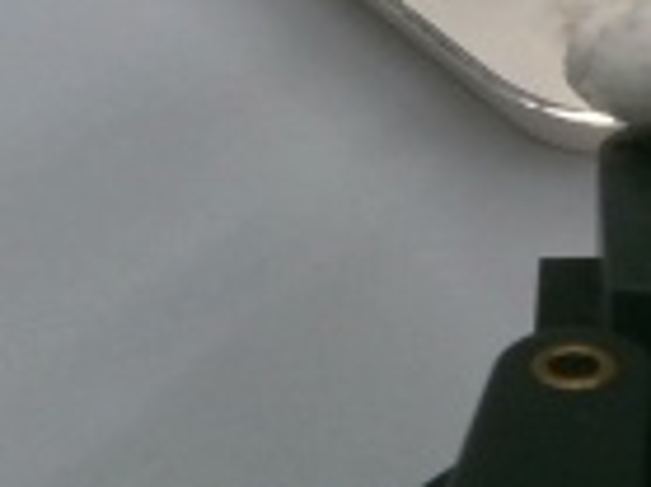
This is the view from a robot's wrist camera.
Operator: What distance separates point (156, 391) from the camera? In inches, please. Tell me briefly.
Robot: Somewhere near 6in.
Operator: How far is point (625, 63) from me, looking through this camera? In inches, please. Tell me briefly.
Robot: I'd say 3in.
Operator: What's the camera depth reading for point (648, 63)? In inches, please. Tell me briefly.
Robot: 3in.
Operator: Point (419, 199) to point (625, 63), how far? In inches, please. Tell me briefly.
Robot: I get 3in.
Operator: Give an estimate of the distance between point (297, 166) and point (648, 63). In inches, please. Tell me briefly.
Robot: About 4in.
